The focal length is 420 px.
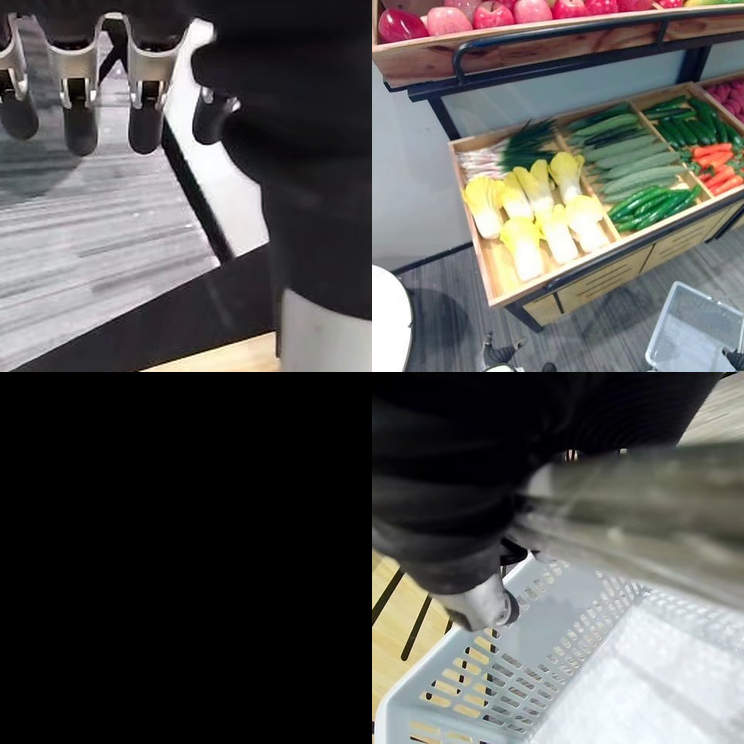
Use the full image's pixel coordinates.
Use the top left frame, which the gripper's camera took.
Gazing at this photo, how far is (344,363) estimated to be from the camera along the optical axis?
86 mm

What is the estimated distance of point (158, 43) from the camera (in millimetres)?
136

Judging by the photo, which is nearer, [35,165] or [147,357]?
[147,357]

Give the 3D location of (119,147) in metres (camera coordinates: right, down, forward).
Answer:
(-0.166, -0.094, 1.033)

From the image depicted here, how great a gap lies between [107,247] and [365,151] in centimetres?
80.5

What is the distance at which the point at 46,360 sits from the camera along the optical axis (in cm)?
39.2

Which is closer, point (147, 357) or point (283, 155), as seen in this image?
point (283, 155)

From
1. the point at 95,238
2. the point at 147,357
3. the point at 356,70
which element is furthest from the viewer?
the point at 95,238

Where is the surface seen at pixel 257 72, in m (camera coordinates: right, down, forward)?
(0.011, -0.017, 0.071)

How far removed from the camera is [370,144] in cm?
6.7

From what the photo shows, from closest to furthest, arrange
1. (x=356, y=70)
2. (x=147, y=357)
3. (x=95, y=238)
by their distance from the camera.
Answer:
(x=356, y=70) < (x=147, y=357) < (x=95, y=238)

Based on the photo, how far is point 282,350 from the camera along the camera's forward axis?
3.93 inches

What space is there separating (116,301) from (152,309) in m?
0.516

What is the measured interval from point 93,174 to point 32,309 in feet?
1.160

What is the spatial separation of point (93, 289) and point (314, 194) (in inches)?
29.31

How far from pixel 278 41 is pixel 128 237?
84.6cm

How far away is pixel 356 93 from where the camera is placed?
6.3 centimetres

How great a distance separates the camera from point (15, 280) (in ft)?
2.209

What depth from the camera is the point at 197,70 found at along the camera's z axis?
0.083m

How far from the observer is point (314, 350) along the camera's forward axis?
89 millimetres

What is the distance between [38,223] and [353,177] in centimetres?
75.9

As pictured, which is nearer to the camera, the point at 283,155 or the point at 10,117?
the point at 283,155

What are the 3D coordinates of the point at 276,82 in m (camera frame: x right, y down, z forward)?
(0.013, -0.015, 0.069)
